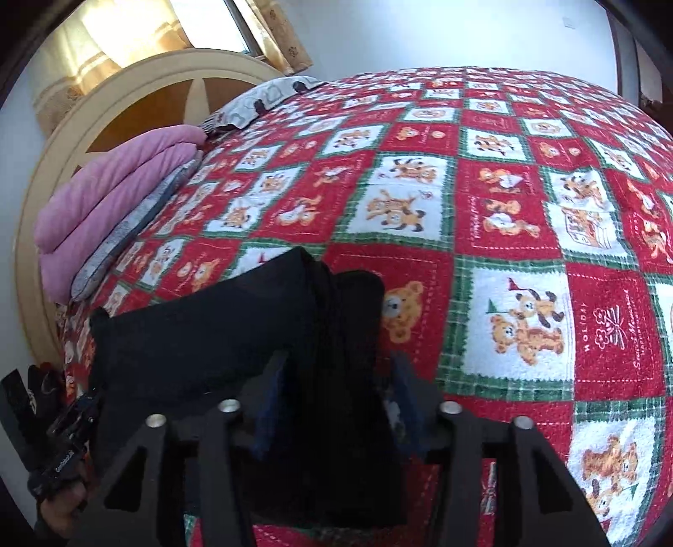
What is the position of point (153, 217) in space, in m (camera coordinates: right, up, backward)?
(-0.446, 0.172, -0.486)

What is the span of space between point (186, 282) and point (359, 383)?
0.21 m

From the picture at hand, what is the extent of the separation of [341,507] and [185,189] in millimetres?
635

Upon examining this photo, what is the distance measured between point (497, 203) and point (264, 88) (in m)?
1.03

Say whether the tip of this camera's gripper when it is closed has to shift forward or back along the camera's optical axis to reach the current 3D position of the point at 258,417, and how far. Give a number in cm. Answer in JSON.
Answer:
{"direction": "back", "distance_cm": 6.0}

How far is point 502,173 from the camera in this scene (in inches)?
8.00

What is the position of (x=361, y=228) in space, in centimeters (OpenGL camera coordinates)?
(1.7, 4.8, -19.8)

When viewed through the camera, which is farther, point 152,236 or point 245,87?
point 245,87

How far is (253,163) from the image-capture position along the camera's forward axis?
402 millimetres

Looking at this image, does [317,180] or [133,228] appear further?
[133,228]

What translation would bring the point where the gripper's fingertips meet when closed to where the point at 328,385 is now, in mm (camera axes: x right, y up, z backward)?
(-6, -9, 12)

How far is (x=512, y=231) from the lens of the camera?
0.16m

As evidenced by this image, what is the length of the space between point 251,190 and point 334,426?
31.6 cm

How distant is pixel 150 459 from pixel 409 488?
0.341ft

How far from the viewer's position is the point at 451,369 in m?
0.12

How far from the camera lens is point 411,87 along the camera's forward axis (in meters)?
0.48

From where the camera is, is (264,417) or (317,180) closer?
(264,417)

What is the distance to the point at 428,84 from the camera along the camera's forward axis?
1.542ft

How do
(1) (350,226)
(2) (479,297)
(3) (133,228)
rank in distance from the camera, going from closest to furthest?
1. (2) (479,297)
2. (1) (350,226)
3. (3) (133,228)

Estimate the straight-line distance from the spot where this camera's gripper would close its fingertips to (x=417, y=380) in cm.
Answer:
4.9

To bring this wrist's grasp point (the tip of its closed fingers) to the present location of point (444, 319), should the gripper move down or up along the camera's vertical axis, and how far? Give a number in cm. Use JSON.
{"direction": "up", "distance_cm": 2.0}

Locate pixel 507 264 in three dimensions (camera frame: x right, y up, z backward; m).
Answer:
(0.111, 0.016, -0.144)

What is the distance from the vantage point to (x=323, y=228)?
0.21 meters

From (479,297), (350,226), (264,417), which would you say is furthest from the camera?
(350,226)

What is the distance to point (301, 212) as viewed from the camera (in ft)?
0.79

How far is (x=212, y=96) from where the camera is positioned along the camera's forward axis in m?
0.85

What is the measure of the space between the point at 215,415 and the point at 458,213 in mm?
203
